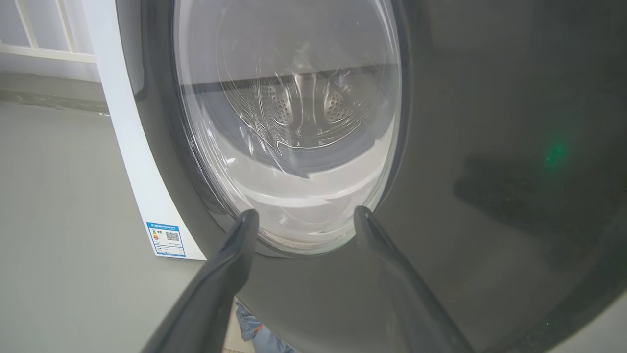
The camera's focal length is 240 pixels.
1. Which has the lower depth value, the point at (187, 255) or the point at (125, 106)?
point at (125, 106)
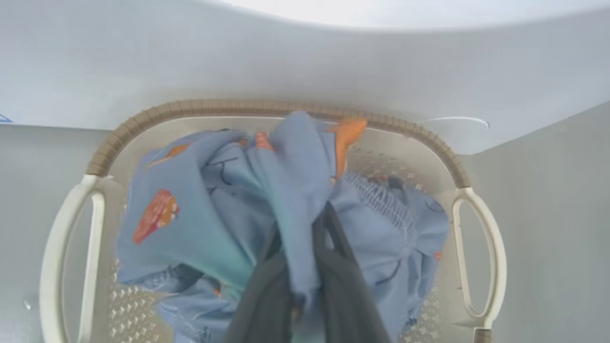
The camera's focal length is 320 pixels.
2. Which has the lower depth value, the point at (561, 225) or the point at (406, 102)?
point at (406, 102)
